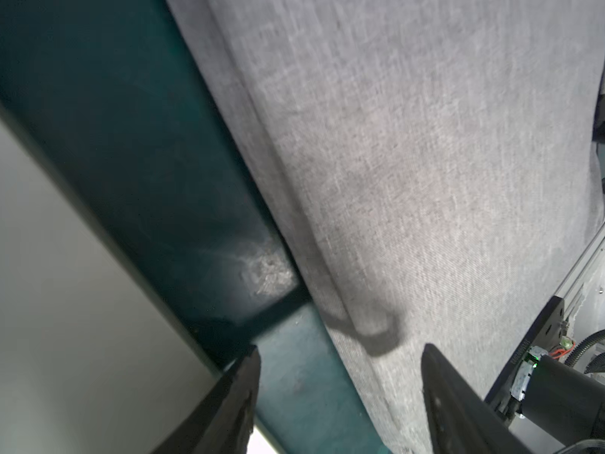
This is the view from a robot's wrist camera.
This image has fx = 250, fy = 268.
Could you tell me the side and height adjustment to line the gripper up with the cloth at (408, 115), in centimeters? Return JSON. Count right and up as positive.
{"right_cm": 2.0, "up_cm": 8.0}
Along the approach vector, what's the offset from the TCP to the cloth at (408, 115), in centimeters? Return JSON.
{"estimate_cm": 1.9}
